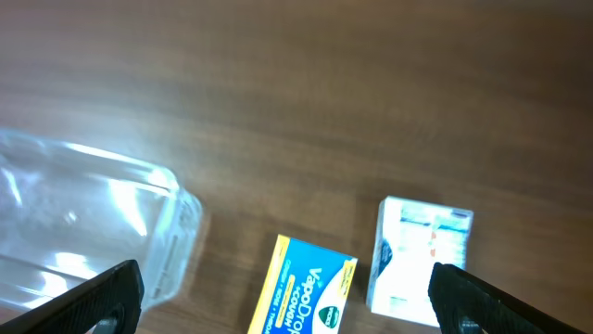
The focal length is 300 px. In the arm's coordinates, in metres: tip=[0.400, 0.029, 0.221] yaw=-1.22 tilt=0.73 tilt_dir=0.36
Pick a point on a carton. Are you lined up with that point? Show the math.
Carton: at (301, 292)
Going straight down, the gripper lands at: (296, 265)
Gap right in the image ≈ 0.005 m
Gap up in the image ≈ -0.024 m
Image right, in the arm's axes = (cos(yaw), sin(yaw)) = (cos(-1.22), sin(-1.22)) = (0.344, -0.939)
Image up, in the arm's axes = (-sin(yaw), cos(yaw)) = (0.939, 0.344)
Move = gap right · image right + gap up · image up = 0.005 · (0.344, -0.939) + (-0.024) · (0.939, 0.344) = (-0.021, -0.013) m
New position = tip + move = (0.400, 0.029) + (-0.021, -0.013) = (0.379, 0.016) m
Distance to move = √((-0.021)² + (-0.013)²) = 0.025 m
Lined up (within 0.02 m)? 0.025 ≥ 0.02, so no
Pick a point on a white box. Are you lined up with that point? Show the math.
White box: at (417, 255)
Going straight down, the gripper lands at: (296, 265)
Gap right in the image ≈ 0.110 m
Gap up in the image ≈ 0.010 m
Image right, in the arm's axes = (cos(yaw), sin(yaw)) = (cos(-1.22), sin(-1.22)) = (0.344, -0.939)
Image up, in the arm's axes = (-sin(yaw), cos(yaw)) = (0.939, 0.344)
Move = gap right · image right + gap up · image up = 0.110 · (0.344, -0.939) + 0.010 · (0.939, 0.344) = (0.047, -0.100) m
New position = tip + move = (0.400, 0.029) + (0.047, -0.100) = (0.447, -0.071) m
Distance to move = √(0.047² + (-0.100)²) = 0.110 m
Lined up (within 0.02 m)? 0.110 ≥ 0.02, so no
